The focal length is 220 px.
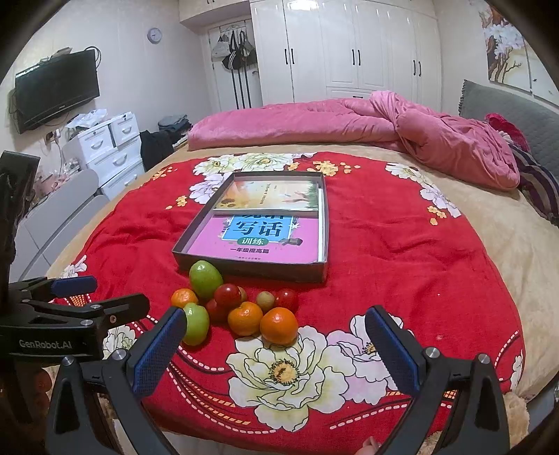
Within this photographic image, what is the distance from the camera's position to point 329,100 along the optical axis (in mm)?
1163

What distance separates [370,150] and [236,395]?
0.814 metres

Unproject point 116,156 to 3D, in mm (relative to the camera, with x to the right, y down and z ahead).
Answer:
(-1152, -533, 1144)

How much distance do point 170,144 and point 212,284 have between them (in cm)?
176.7

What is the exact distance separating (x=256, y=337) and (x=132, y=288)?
0.703 feet

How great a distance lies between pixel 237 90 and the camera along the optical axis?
9.443 ft

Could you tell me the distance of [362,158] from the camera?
0.594 metres

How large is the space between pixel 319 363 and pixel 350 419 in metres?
0.072

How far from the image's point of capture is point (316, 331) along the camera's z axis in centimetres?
21.2

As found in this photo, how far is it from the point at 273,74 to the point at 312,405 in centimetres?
291.6

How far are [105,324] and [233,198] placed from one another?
390 mm

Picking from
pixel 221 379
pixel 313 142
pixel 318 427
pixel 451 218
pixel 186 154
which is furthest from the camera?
pixel 186 154

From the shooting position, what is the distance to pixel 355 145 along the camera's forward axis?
2.538 feet

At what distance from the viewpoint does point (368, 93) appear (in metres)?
2.112

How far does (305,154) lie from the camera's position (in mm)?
628

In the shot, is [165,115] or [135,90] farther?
[165,115]

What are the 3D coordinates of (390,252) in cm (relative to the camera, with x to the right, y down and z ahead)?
(17.8, 3.6, 31.0)

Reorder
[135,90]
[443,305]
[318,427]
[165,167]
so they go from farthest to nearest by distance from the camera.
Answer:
1. [135,90]
2. [165,167]
3. [443,305]
4. [318,427]

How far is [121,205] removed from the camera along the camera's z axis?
0.486m

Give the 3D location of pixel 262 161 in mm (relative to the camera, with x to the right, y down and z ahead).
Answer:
(-50, -200, 625)

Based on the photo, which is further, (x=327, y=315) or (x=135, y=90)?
(x=135, y=90)

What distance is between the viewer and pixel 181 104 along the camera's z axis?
2.301 meters
